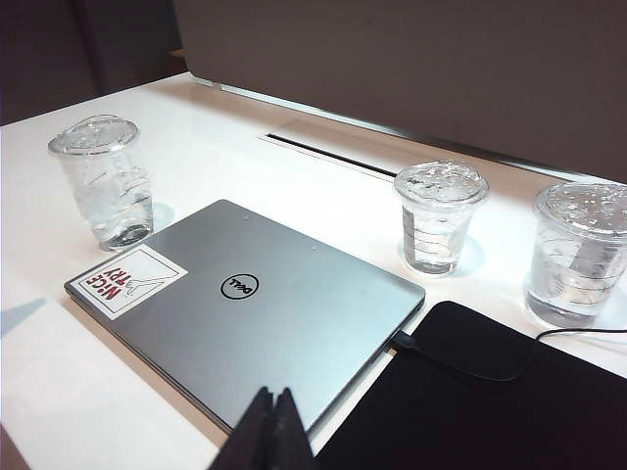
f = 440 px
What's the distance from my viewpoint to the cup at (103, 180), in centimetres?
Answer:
50.6 centimetres
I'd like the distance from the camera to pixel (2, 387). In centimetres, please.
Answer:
39.9 centimetres
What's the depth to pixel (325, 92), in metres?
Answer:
0.891 metres
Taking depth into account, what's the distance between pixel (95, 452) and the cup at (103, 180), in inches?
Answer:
11.4 inches
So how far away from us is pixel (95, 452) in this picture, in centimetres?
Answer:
34.6 centimetres
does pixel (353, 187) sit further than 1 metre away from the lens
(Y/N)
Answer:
N
